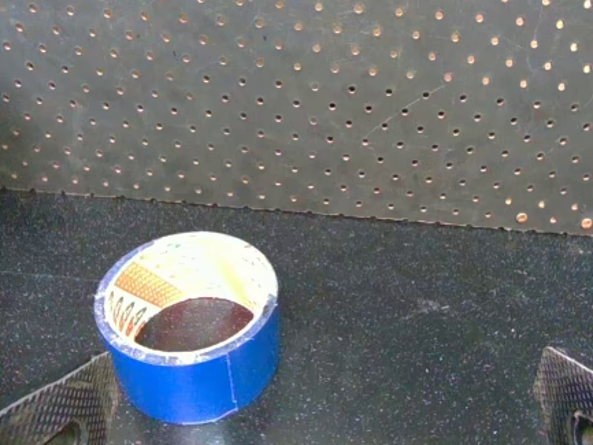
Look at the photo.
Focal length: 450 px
Query: If the goal is clearance from the blue tape roll at (185, 386), is the correct sideways move for the gripper right or left?
Result: Right.
Query: With the pegboard at (523, 99) as the goal, is the required motion of the blue tape roll at (185, 386) to the left or to the right in the image?
Result: Right.
Query: With the blue tape roll at (185, 386) as the reference, is the pegboard at (523, 99) down or up on screen?
Result: Up.
Query: to bring the blue tape roll at (185, 386) to the pegboard at (523, 99), closer to camera or farther from camera?
Result: Farther.
